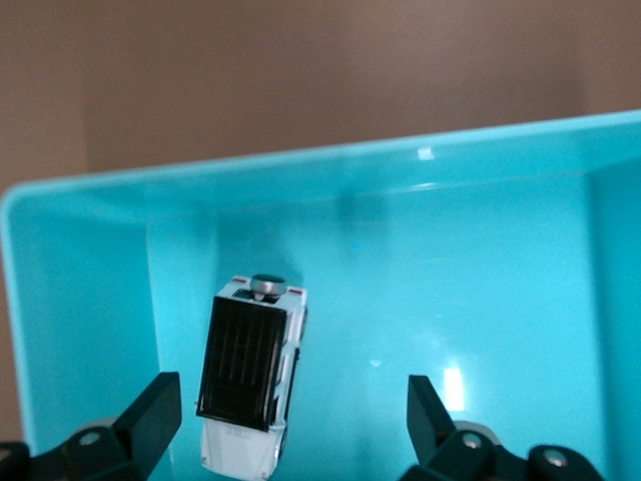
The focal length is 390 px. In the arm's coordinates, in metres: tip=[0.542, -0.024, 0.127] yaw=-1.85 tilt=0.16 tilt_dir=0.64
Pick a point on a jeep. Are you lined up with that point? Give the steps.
Jeep: at (245, 372)
Where the gripper would land: (318, 337)
Gap right in the picture ≈ -0.027 m
Gap up in the picture ≈ -0.003 m
Picture right, in the arm's axes = (cos(yaw), sin(yaw)) = (cos(-1.85), sin(-1.85)) = (-0.276, -0.961)
Picture up, in the arm's axes = (-sin(yaw), cos(yaw)) = (0.961, -0.276)
Move = gap right × picture right + gap up × picture up = -0.027 × (-0.276, -0.961) + (-0.003) × (0.961, -0.276) = (0.005, 0.027) m
Goal = tip + move = (0.542, -0.024) + (0.005, 0.027) = (0.547, 0.003) m
Distance to move = √(0.005² + 0.027²) = 0.027 m
Lined up (within 0.02 m)? 0.027 ≥ 0.02, so no
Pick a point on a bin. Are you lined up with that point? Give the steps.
Bin: at (481, 191)
Where the gripper would land: (318, 337)
Gap right in the picture ≈ 0.096 m
Gap up in the picture ≈ 0.087 m
Picture right, in the arm's axes = (cos(yaw), sin(yaw)) = (cos(-1.85), sin(-1.85)) = (-0.276, -0.961)
Picture up, in the arm's axes = (-sin(yaw), cos(yaw)) = (0.961, -0.276)
Move = gap right × picture right + gap up × picture up = 0.096 × (-0.276, -0.961) + 0.087 × (0.961, -0.276) = (0.057, -0.116) m
Goal = tip + move = (0.542, -0.024) + (0.057, -0.116) = (0.599, -0.140) m
Distance to move = √(0.057² + (-0.116)²) = 0.129 m
Lined up (within 0.02 m)? 0.129 ≥ 0.02, so no
